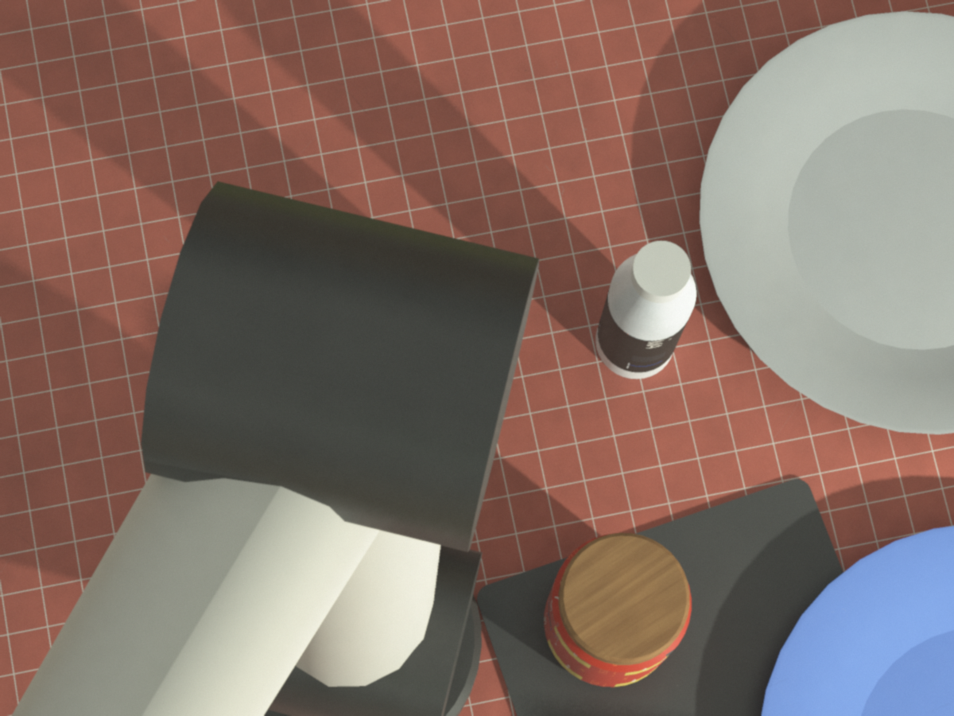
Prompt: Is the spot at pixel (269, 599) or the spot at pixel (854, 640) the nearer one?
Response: The spot at pixel (269, 599) is closer to the camera.

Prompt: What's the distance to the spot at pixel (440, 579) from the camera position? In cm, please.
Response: Somewhere near 106.5 cm.

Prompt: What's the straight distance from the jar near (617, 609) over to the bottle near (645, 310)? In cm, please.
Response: The distance is about 15.8 cm.

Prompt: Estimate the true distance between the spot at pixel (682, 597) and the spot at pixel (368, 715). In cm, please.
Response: They're about 17.3 cm apart.

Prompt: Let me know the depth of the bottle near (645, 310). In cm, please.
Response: 111.9 cm from the camera.

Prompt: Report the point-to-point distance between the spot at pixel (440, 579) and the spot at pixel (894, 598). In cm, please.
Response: About 28.2 cm.

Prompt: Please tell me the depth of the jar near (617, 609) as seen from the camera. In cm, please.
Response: The depth is 109.3 cm.

